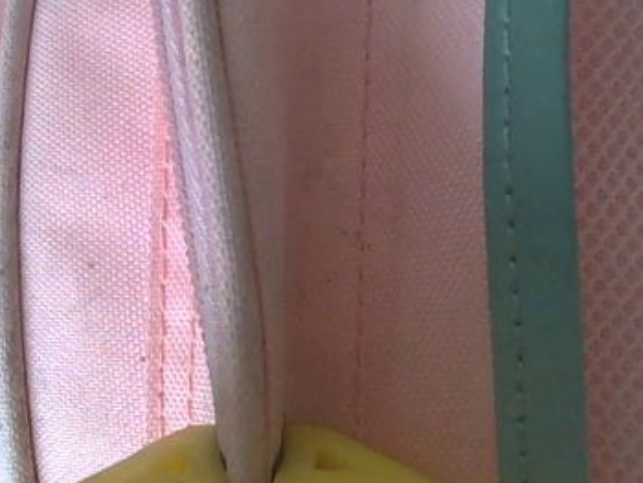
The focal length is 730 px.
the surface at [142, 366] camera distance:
9.9 centimetres.
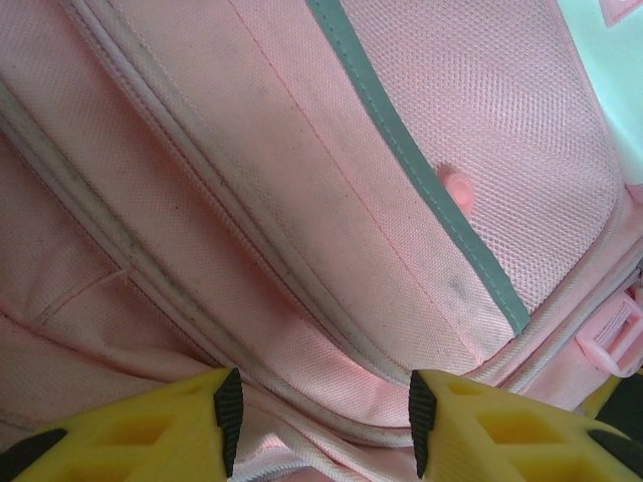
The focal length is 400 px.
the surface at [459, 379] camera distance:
8.2 centimetres.
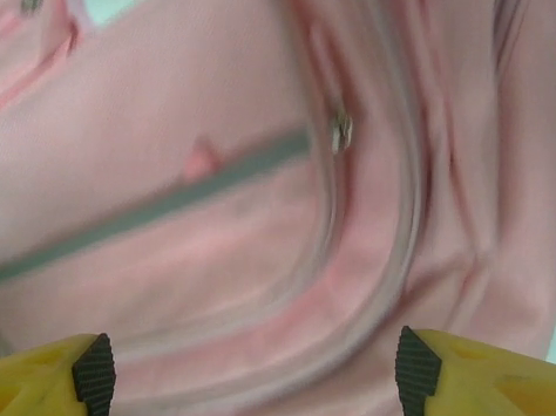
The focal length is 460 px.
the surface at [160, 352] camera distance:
19.8 centimetres.
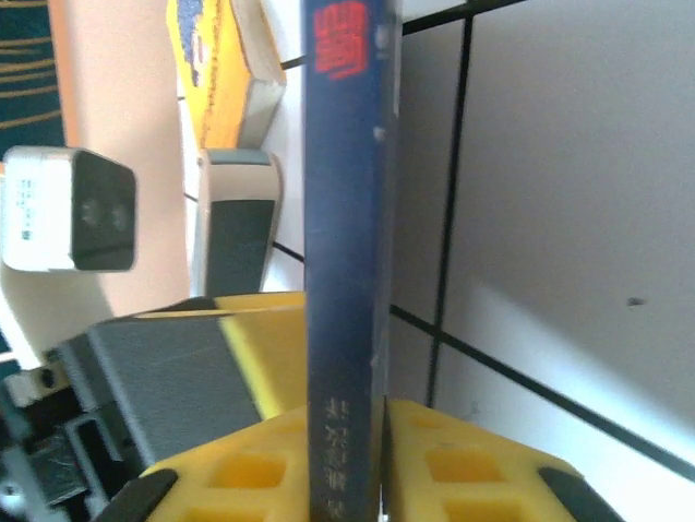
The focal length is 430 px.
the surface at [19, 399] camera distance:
11.9 centimetres.
